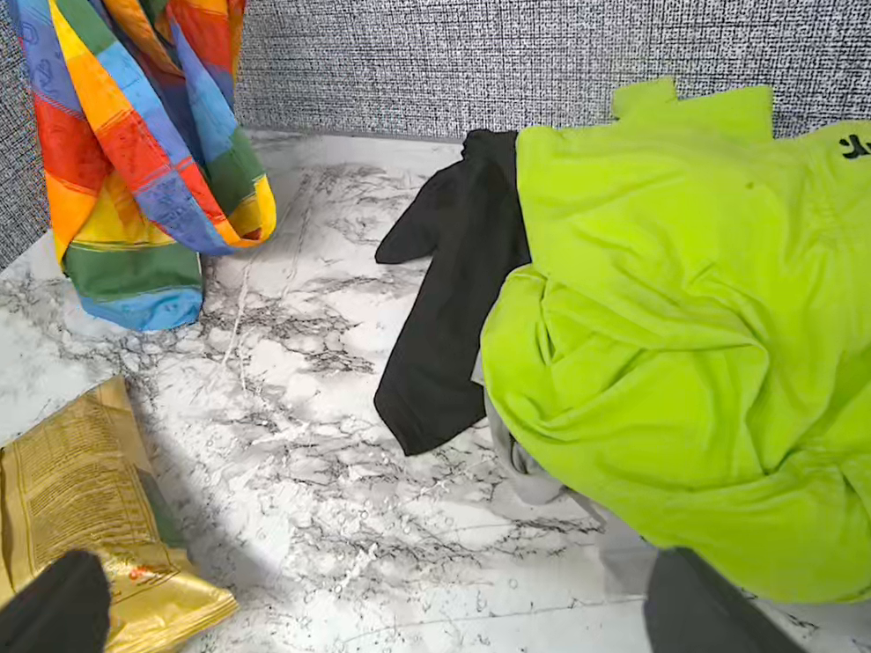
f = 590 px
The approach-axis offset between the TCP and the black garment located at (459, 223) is 40 cm.
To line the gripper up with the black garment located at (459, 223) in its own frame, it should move 7 cm to the right and 12 cm down.
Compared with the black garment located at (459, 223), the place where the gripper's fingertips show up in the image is lower.
